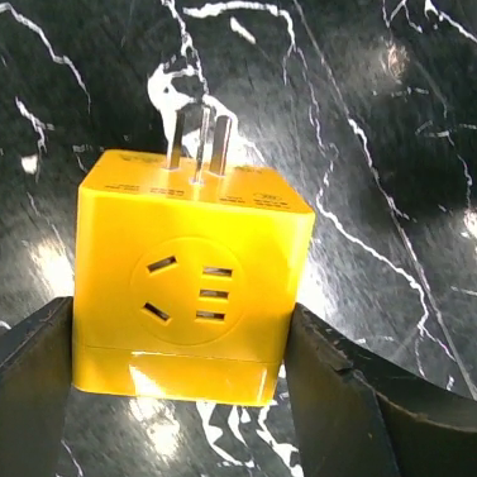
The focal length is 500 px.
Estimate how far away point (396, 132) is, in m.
0.186
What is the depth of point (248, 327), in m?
0.131
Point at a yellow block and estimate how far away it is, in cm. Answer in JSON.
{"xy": [190, 266], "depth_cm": 12.6}
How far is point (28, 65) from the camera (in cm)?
17.5
